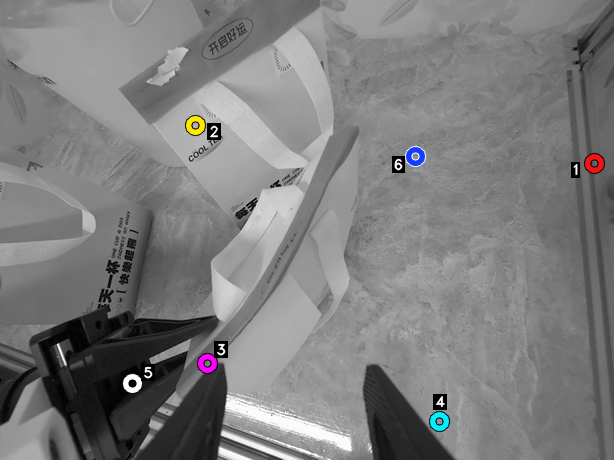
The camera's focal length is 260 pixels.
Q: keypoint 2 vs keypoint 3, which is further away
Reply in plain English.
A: Keypoint 2 is farther.
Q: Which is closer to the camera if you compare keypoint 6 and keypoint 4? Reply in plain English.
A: It looks like keypoint 4 is nearer.
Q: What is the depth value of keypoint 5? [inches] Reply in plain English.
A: 7.3 inches, roughly.
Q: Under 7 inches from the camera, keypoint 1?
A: No
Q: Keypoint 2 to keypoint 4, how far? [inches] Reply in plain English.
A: About 17.8 inches.
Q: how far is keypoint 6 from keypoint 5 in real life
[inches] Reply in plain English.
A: Roughly 18.8 inches in a straight line.
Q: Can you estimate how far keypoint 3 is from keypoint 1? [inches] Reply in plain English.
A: I'd say 24.0 inches.
